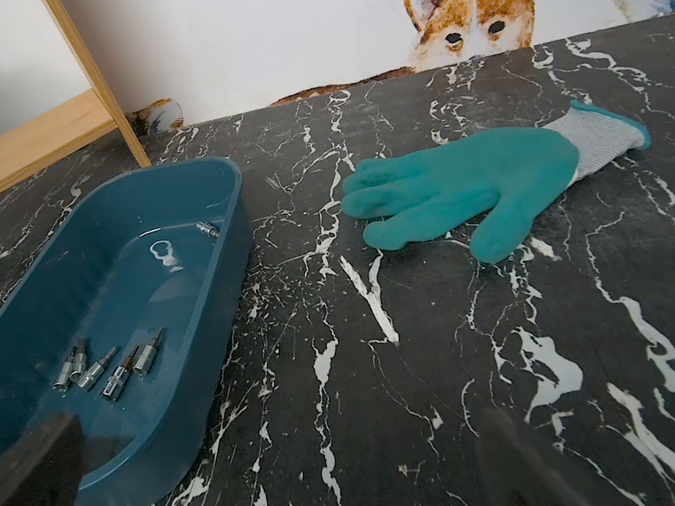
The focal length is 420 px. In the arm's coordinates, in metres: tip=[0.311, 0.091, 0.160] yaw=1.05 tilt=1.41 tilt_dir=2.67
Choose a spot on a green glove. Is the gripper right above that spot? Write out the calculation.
Green glove: pixel (507, 171)
Spot straight below the gripper: below the picture
Offset right in the picture ≈ 0.136 m
Offset up in the picture ≈ 0.219 m
Picture right, in the arm's axes = (cos(yaw), sin(yaw)) = (cos(1.05), sin(1.05)) = (0.498, 0.867)
Picture up, in the arm's axes = (-sin(yaw), cos(yaw)) = (-0.867, 0.498)
Move = offset right × picture right + offset up × picture up = 0.136 × (0.498, 0.867) + 0.219 × (-0.867, 0.498) = (-0.122, 0.227) m
Target = tip + move = (0.311, 0.091) + (-0.122, 0.227) = (0.189, 0.318) m
Length of the move = √((-0.122)² + 0.227²) = 0.258 m
Lined up (within 0.02 m)? 0.258 ≥ 0.02, so no
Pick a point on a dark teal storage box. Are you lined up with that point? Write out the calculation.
Dark teal storage box: pixel (127, 273)
Spot straight below the gripper: below the picture
Offset right in the picture ≈ -0.198 m
Offset up in the picture ≈ 0.224 m
Picture right, in the arm's axes = (cos(yaw), sin(yaw)) = (cos(1.05), sin(1.05)) = (0.498, 0.867)
Picture up, in the arm's axes = (-sin(yaw), cos(yaw)) = (-0.867, 0.498)
Move = offset right × picture right + offset up × picture up = -0.198 × (0.498, 0.867) + 0.224 × (-0.867, 0.498) = (-0.293, -0.060) m
Target = tip + move = (0.311, 0.091) + (-0.293, -0.060) = (0.018, 0.031) m
Length of the move = √((-0.293)² + (-0.060)²) = 0.299 m
Lined up (within 0.02 m)? 0.299 ≥ 0.02, so no
